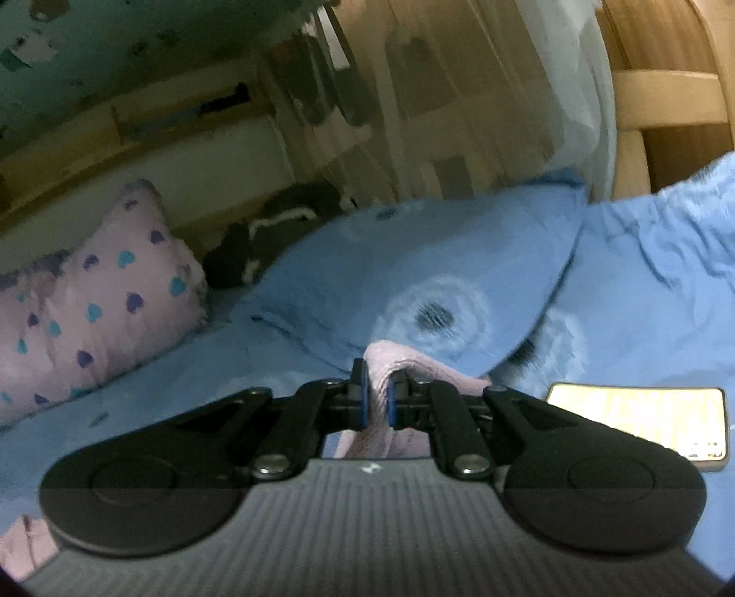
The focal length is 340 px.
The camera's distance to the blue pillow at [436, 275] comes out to 35.6 cm.
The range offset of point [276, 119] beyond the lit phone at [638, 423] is 111.6 cm.
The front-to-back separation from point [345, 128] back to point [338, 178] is 15.8 cm.
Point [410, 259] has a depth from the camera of 40.9 cm.
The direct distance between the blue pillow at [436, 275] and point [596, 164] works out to 29.8 cm.
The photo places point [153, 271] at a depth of 61.0 cm.
